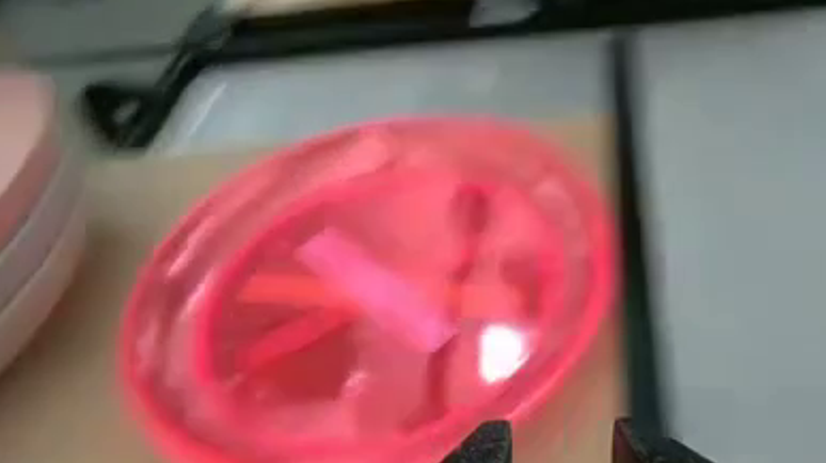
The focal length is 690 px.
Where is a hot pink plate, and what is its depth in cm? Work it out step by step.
Location: (370, 306)
Opposite edges: (148, 428), (584, 179)
Span in the image = √((584 - 148)² + (428 - 179)²) = 502 px
Real span ≈ 16.1 cm
Distance from the camera = focal length × real span / span in the image = 690 × 16.1 / 502 = 22.1 cm
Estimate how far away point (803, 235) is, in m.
0.42
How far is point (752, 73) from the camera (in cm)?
53.5
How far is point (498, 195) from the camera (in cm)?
26.1
